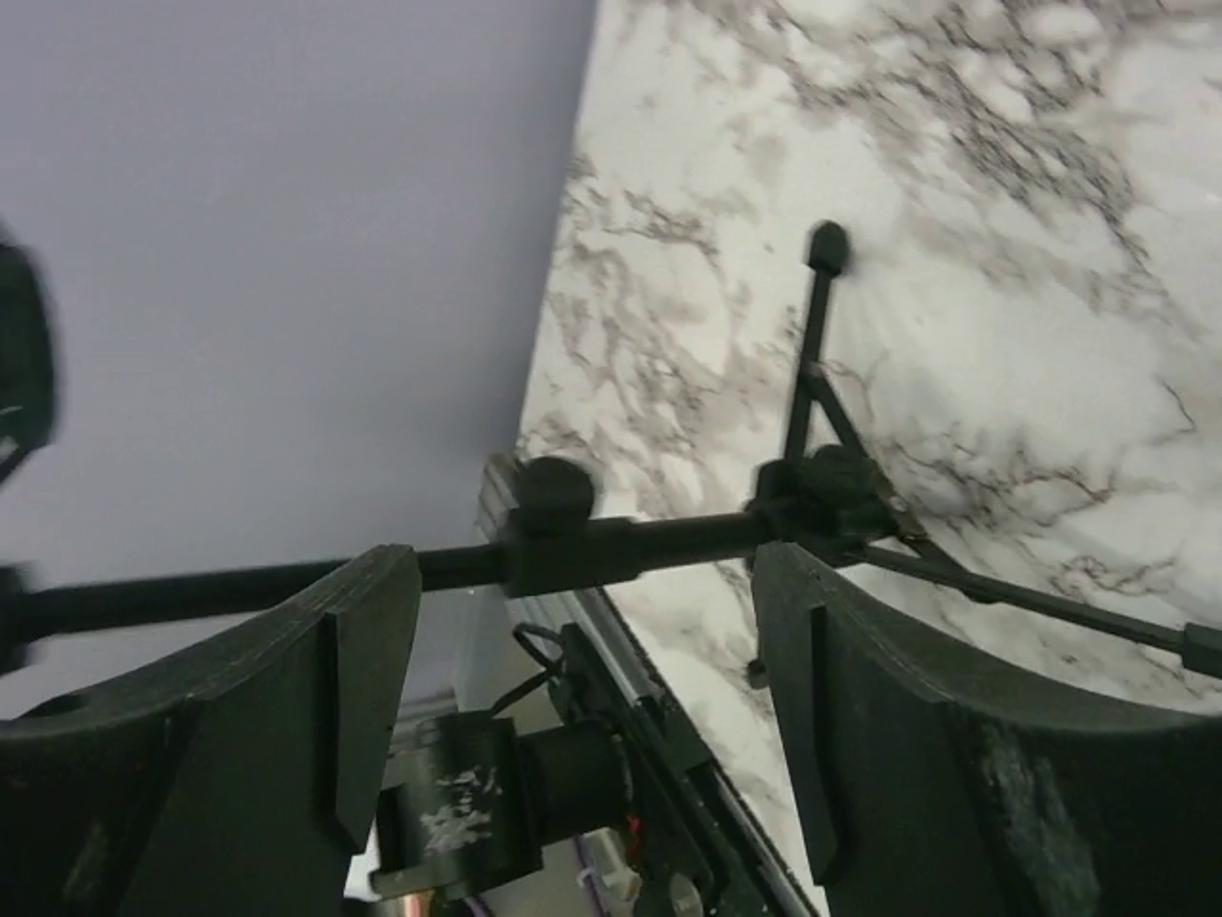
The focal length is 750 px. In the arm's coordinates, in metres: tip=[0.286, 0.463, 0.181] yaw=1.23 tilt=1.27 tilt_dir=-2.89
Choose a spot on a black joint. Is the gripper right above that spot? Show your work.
Black joint: at (829, 239)
Going straight down, the gripper lands at: (1054, 534)
Gap right in the picture ≈ -0.077 m
Gap up in the picture ≈ 0.113 m
Picture right, in the arm's axes = (cos(yaw), sin(yaw)) = (cos(1.23), sin(1.23)) = (0.334, 0.942)
Picture up, in the arm's axes = (-sin(yaw), cos(yaw)) = (-0.942, 0.334)
Move = gap right * picture right + gap up * picture up = -0.077 * (0.334, 0.942) + 0.113 * (-0.942, 0.334) = (-0.132, -0.035) m
New position = tip + move = (0.286, 0.463) + (-0.132, -0.035) = (0.154, 0.428) m
Length of the move = sqrt((-0.132)^2 + (-0.035)^2) = 0.137 m
Lined up (within 0.02 m)? 0.137 >= 0.02, so no
